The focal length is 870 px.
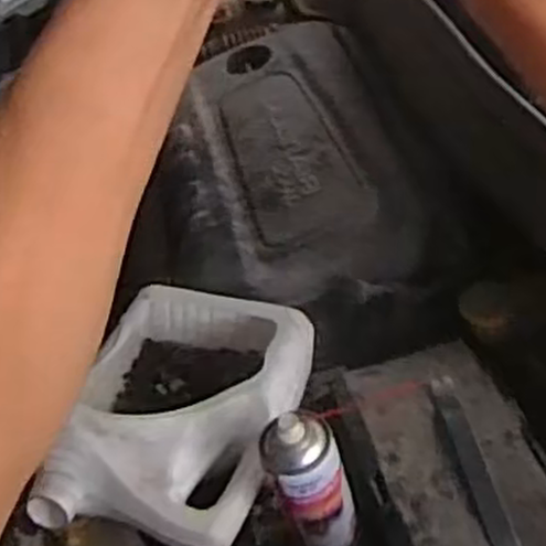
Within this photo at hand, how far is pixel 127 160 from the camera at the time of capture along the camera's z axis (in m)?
0.322

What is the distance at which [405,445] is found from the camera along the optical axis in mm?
843

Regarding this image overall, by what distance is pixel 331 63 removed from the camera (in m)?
1.302

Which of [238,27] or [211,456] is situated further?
[238,27]

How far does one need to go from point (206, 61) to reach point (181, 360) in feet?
2.142

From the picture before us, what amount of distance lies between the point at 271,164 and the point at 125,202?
2.738 feet

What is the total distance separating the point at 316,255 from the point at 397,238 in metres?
0.099

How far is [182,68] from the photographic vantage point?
0.320 meters

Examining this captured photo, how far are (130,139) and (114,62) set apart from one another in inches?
1.14

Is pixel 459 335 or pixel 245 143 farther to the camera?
pixel 245 143

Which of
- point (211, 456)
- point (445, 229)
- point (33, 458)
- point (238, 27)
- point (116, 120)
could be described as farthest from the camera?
point (238, 27)

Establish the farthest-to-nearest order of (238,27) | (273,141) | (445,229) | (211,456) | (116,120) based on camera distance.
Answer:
(238,27) → (273,141) → (445,229) → (211,456) → (116,120)

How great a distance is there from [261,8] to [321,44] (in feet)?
0.770

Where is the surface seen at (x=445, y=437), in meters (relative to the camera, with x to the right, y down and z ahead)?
(0.165, 0.157, 0.832)

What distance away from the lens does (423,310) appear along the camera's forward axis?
101.6cm

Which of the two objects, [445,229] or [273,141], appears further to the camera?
[273,141]

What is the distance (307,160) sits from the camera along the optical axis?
3.742 ft

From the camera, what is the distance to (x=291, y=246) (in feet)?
3.454

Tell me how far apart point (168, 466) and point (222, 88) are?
2.443ft

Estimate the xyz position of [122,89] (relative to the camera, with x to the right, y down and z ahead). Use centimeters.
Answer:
(-5.2, -6.4, 30.8)

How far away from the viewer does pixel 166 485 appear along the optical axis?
0.790 meters

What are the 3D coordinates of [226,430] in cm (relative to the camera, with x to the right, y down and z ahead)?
(-4.3, 15.0, 84.7)

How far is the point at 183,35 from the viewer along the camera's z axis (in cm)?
30.9
